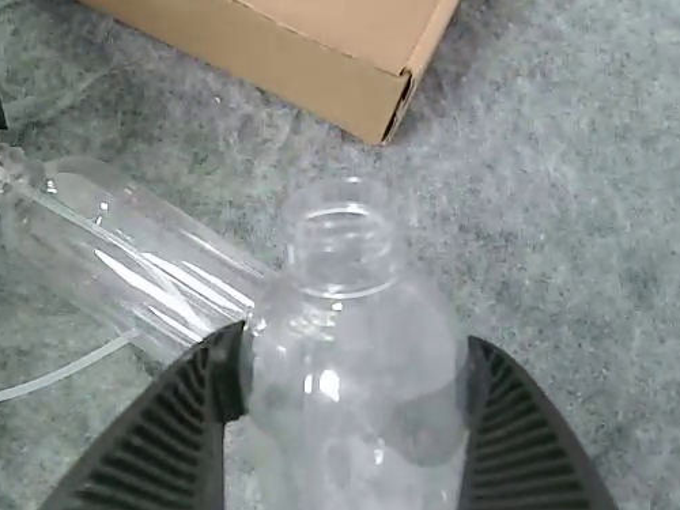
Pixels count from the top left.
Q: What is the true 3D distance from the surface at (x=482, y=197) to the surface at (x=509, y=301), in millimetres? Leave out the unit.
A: 41
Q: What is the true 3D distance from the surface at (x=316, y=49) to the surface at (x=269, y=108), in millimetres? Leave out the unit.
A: 56
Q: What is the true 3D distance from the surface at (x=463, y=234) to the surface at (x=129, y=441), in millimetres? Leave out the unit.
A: 162
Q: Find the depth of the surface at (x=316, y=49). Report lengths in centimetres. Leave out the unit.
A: 18.1
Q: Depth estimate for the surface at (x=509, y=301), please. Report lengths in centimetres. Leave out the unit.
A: 22.8
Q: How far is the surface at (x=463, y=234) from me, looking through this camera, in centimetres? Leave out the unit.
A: 23.2
